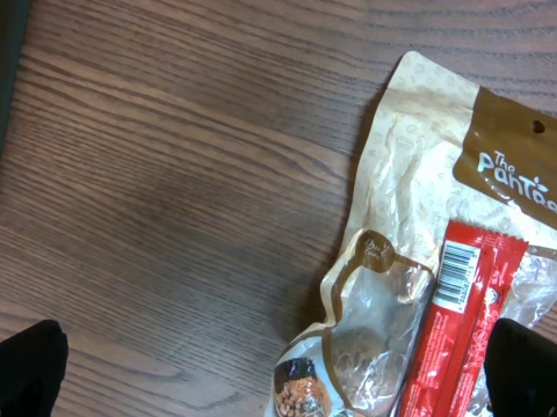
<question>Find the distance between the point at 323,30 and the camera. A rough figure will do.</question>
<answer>It's roughly 21 centimeters from the lens.</answer>
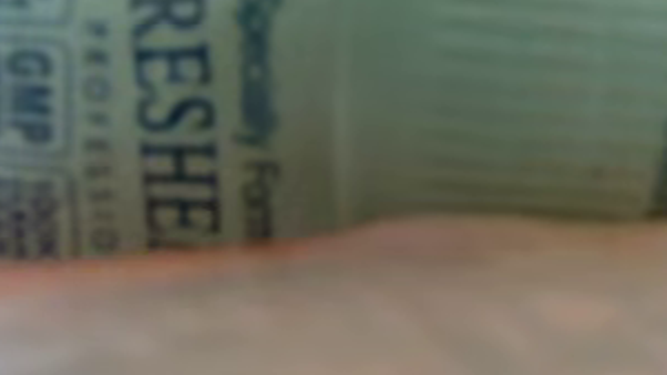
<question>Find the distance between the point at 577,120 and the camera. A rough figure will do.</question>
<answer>It's roughly 9 centimeters from the lens.</answer>
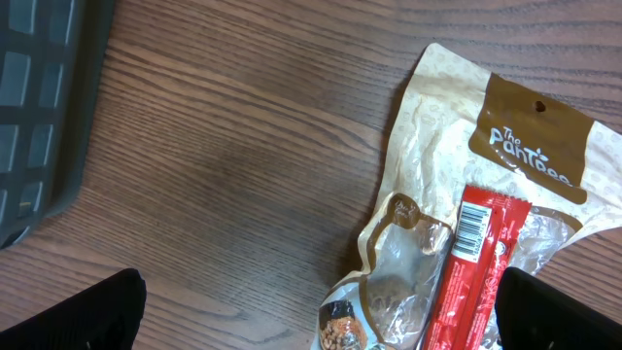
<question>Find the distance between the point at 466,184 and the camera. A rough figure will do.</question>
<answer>It's roughly 18 centimeters from the lens.</answer>
